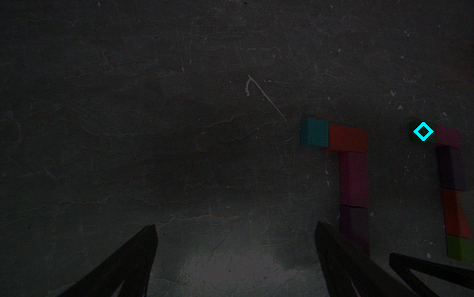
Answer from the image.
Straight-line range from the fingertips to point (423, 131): 12.8 inches.
